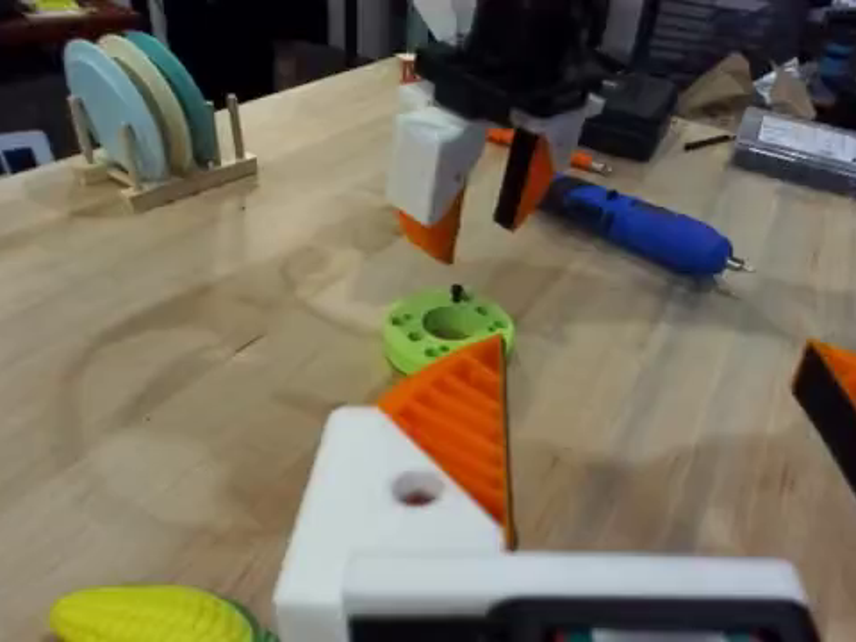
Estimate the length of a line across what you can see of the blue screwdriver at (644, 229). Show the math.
Physical size: about 4.4 cm
Opposite edges: (634, 253), (655, 206)
Size in the image = sqrt((655 - 634)^2 + (253 - 206)^2) = 51 px
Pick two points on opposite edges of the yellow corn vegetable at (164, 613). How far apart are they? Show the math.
Physical size: about 7.6 cm
Opposite edges: (50, 613), (248, 613)
Size in the image = 248 - 50 = 198 px
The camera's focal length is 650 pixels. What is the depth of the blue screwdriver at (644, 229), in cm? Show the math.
Depth = focal length * physical size / size in the image = 650 * 4.4 / 51 = 56.1 cm
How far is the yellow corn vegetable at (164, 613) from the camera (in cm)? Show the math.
Depth = focal length * physical size / size in the image = 650 * 7.6 / 198 = 24.9 cm
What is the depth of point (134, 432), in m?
0.353
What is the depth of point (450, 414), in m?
0.158
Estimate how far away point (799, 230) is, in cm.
68.2
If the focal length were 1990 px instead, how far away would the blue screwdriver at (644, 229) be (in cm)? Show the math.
Depth = focal length * physical size / size in the image = 1990 * 4.4 / 51 = 171.7 cm
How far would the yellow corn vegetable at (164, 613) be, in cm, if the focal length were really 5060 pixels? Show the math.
Depth = focal length * physical size / size in the image = 5060 * 7.6 / 198 = 194.2 cm
